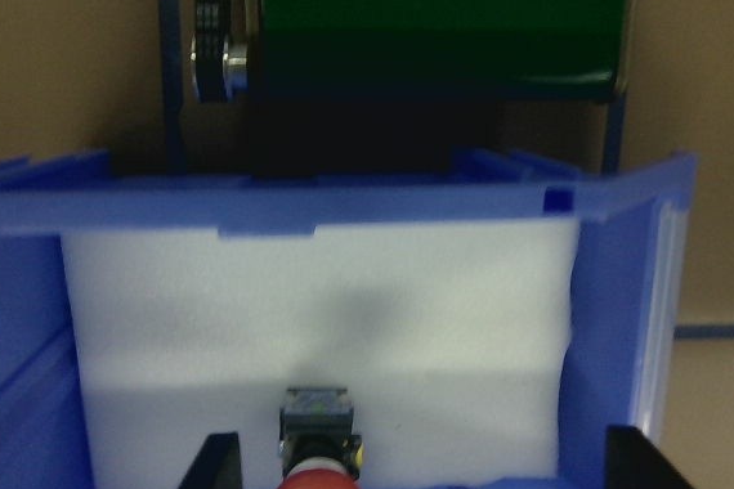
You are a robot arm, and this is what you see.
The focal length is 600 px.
Gripper needs to face the blue bin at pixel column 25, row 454. What's the shift across and up/down? Answer in a sentence.
Shift 16.3 cm left and 5.1 cm down.
How much approach distance remains between the fingertips and the blue bin? Tell me briefly.
Roughly 9.1 cm.
